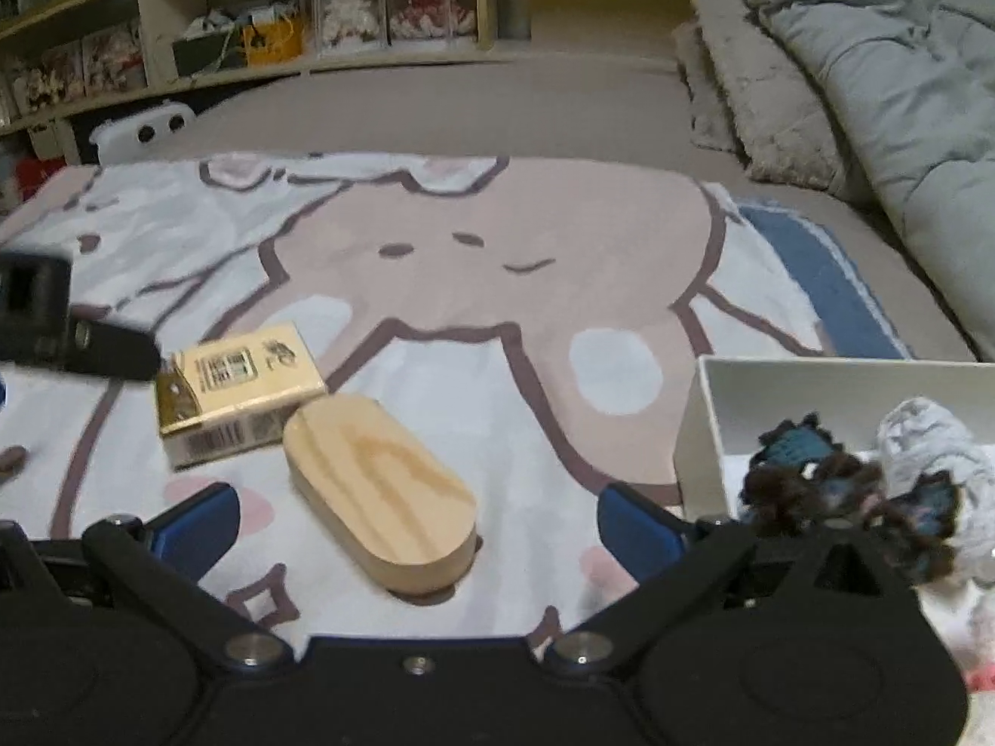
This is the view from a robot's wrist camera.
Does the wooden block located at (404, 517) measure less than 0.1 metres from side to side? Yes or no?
yes

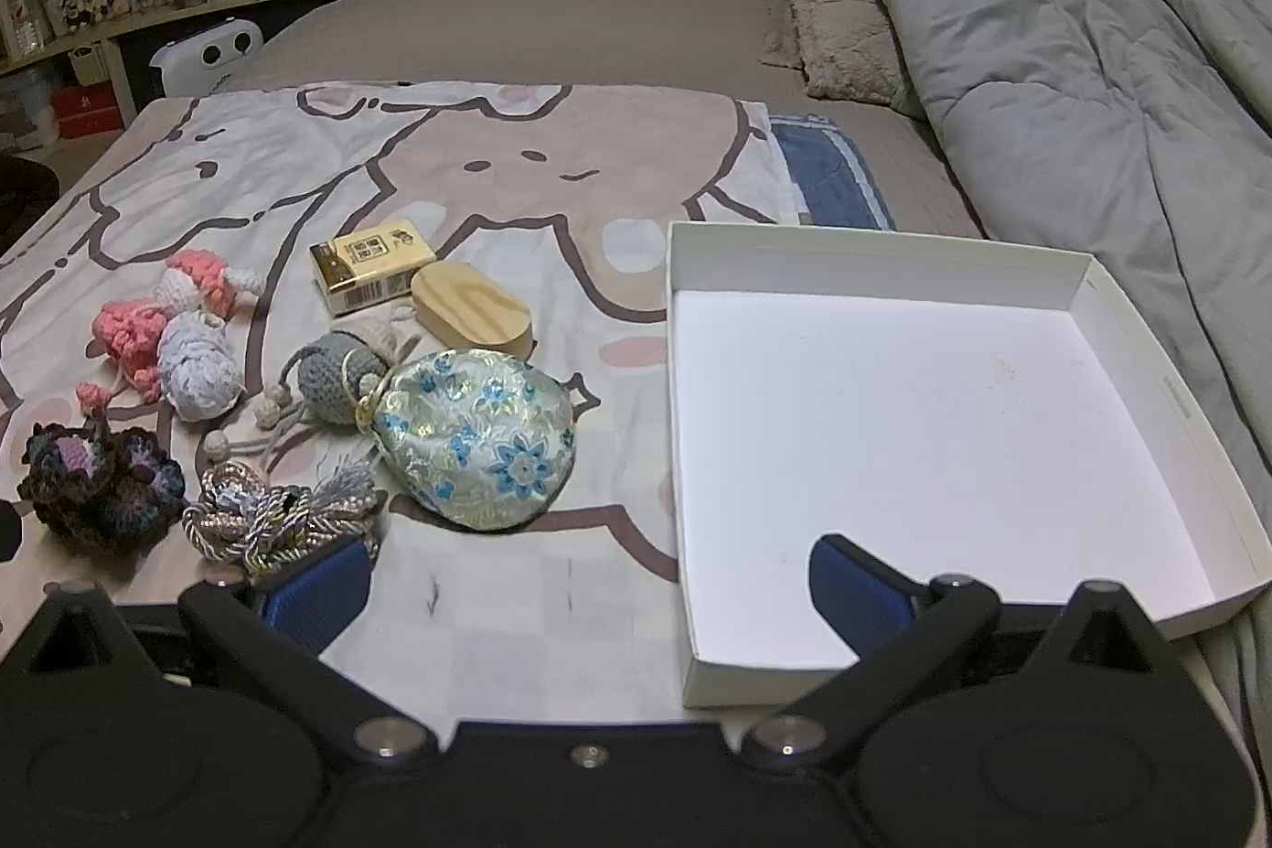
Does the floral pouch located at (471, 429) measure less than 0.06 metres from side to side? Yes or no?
no

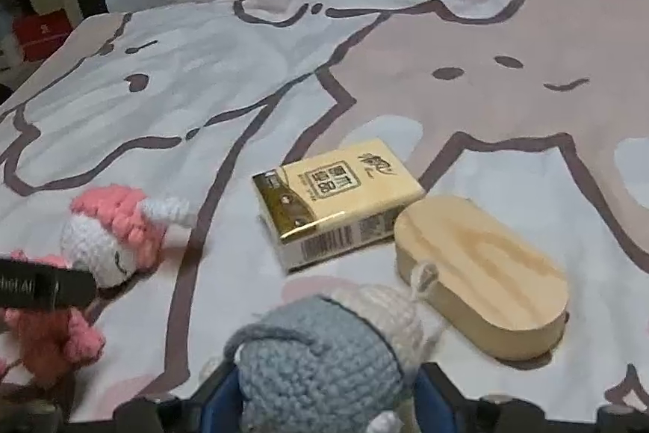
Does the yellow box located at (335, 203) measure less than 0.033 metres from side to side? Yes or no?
no

